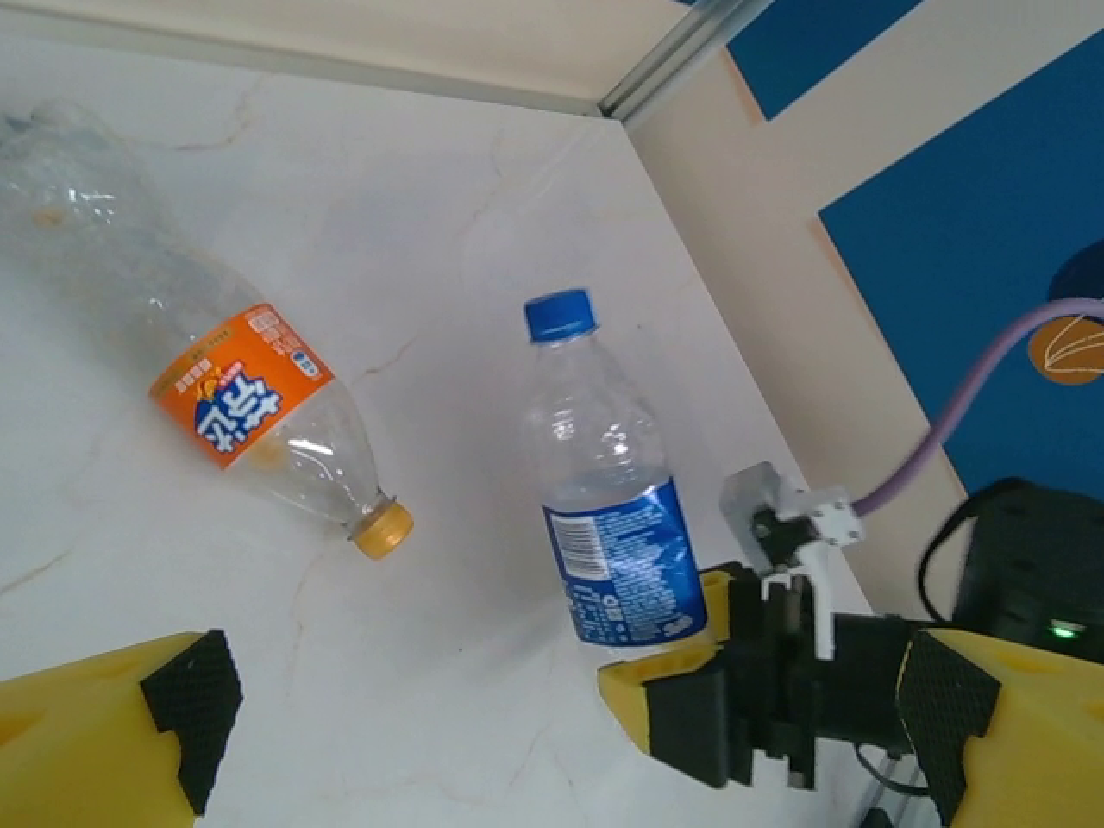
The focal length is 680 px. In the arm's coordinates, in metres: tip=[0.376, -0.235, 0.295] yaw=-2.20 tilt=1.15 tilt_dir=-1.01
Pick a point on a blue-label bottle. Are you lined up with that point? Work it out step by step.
Blue-label bottle: pixel (602, 511)
Going straight down, the gripper lands at: (138, 782)
Error right in the picture ~ 0.129 m
Error up in the picture ~ 0.105 m
Picture right, in the arm's axes = (cos(yaw), sin(yaw)) = (cos(-2.20), sin(-2.20)) = (-0.589, -0.808)
Picture up, in the arm's axes = (-sin(yaw), cos(yaw)) = (0.808, -0.589)
Move = error right * picture right + error up * picture up = 0.129 * (-0.589, -0.808) + 0.105 * (0.808, -0.589) = (0.009, -0.166) m
Target = tip + move = (0.376, -0.235) + (0.009, -0.166) = (0.385, -0.401) m
Length of the move = sqrt(0.009**2 + (-0.166)**2) = 0.166 m
Lined up (within 0.02 m)? 0.166 >= 0.02, so no
